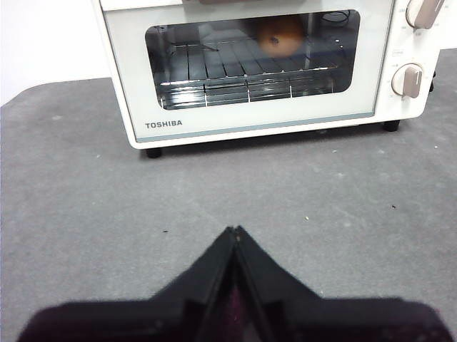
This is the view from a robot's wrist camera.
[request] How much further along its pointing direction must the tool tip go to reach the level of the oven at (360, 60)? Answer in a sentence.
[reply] That'd be 28.3 centimetres.
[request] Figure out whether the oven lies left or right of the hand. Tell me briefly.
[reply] Right for the oven.
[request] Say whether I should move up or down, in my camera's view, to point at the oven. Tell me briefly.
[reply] Up, toward the oven.
